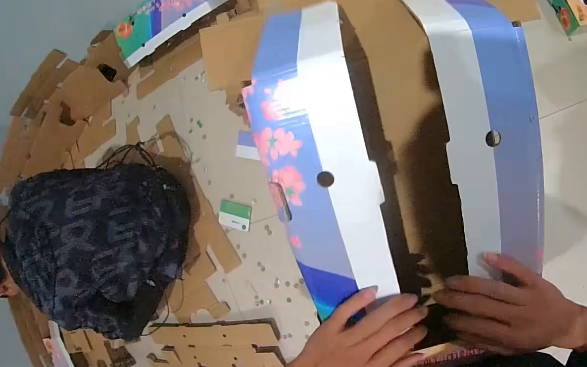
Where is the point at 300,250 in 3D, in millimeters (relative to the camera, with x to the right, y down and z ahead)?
(5, 63, 284)

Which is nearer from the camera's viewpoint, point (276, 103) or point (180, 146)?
point (276, 103)

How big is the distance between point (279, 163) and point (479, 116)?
173 mm

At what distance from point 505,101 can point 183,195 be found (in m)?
1.003

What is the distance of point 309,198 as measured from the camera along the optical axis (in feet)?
0.869

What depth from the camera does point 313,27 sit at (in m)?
0.254

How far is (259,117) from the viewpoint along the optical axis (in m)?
0.251

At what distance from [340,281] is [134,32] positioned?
1.129m

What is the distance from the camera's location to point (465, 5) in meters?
0.201

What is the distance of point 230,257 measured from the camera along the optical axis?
3.196ft

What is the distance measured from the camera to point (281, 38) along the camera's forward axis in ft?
0.860

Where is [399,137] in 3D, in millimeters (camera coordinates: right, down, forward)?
(112, -49, 309)

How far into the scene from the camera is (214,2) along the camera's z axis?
34.51 inches

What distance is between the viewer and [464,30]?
0.628 feet

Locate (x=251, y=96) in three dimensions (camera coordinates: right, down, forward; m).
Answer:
(-0.037, -0.071, 0.248)

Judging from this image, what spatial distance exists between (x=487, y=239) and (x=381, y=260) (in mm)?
104

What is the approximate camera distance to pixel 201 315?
1.002 meters

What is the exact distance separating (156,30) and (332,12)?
0.919m

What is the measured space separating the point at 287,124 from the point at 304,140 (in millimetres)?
20
